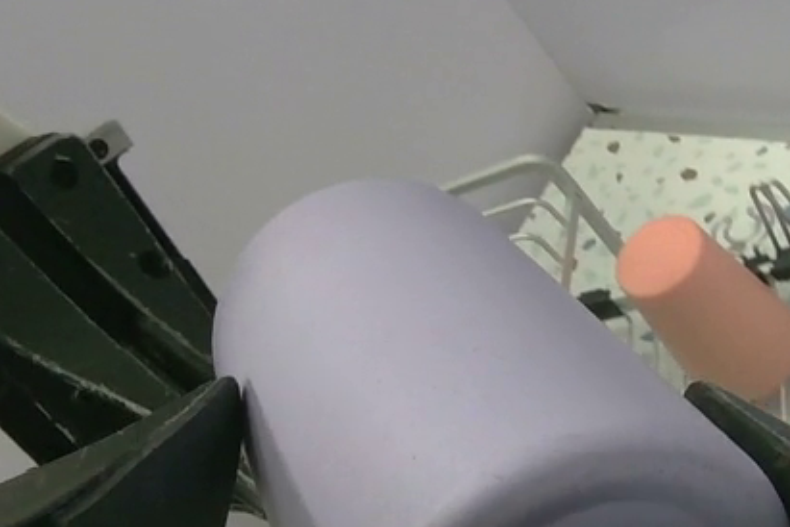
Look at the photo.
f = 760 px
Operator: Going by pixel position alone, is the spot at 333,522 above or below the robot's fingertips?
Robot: below
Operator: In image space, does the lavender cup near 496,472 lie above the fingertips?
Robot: no
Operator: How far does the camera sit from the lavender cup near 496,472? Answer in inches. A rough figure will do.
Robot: 3 in
